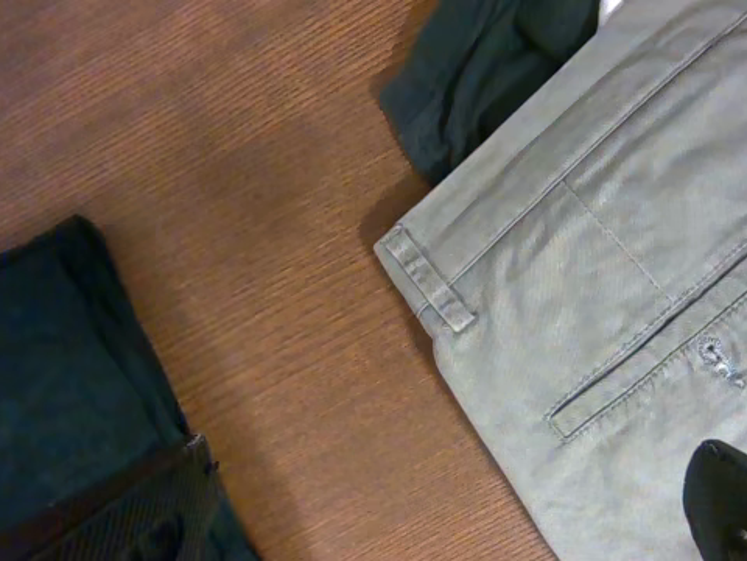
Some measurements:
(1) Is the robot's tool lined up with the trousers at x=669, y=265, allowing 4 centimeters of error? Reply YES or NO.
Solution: NO
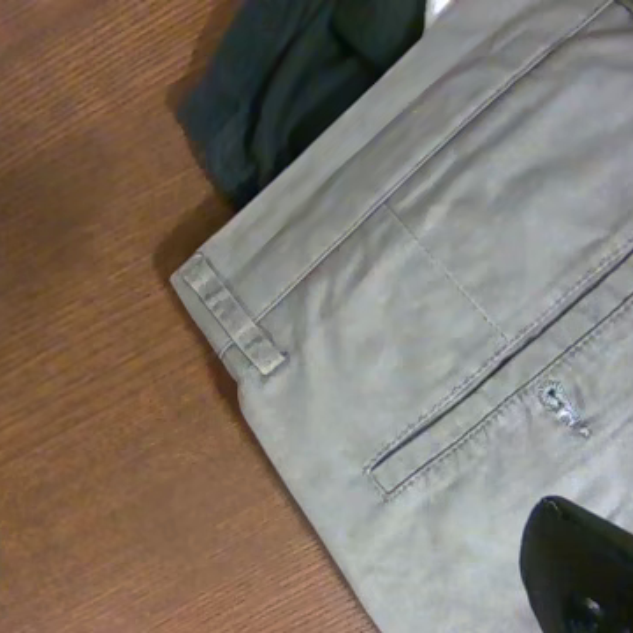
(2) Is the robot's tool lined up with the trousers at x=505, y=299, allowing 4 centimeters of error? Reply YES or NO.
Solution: NO
